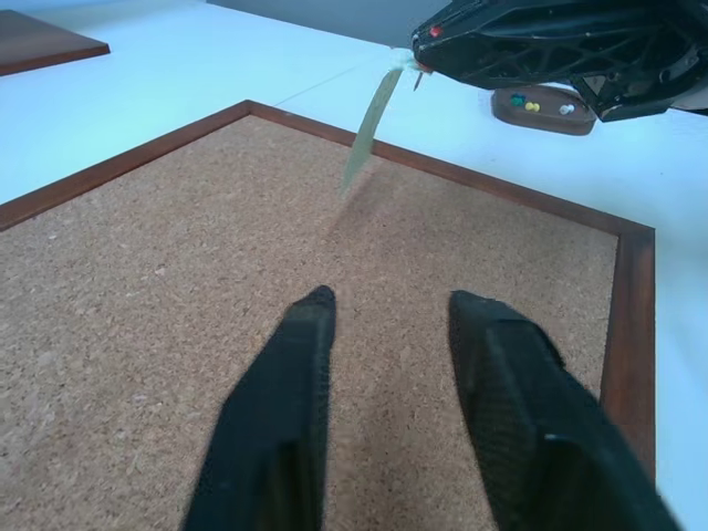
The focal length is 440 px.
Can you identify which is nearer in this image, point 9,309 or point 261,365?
point 261,365

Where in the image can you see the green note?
(371, 116)

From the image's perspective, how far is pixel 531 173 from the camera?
0.318 m

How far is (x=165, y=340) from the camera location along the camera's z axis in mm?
161

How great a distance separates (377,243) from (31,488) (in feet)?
0.519

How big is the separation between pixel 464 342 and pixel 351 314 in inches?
3.90

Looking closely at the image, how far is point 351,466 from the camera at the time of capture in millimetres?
132

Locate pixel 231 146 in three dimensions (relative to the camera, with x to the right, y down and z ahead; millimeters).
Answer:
(-80, -79, 282)

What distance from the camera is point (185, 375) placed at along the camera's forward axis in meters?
0.150

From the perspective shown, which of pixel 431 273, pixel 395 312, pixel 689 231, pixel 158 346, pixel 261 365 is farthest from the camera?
pixel 689 231

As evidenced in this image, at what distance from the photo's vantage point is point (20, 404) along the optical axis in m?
0.136

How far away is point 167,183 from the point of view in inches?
9.51

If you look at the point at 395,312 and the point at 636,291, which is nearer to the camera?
the point at 395,312

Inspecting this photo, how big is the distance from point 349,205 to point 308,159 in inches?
2.22

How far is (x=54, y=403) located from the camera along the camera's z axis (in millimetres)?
138

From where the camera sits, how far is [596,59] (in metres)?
0.137

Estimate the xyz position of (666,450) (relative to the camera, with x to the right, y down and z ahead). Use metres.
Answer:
(0.110, 0.065, 0.153)

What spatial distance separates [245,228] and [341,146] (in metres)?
0.111
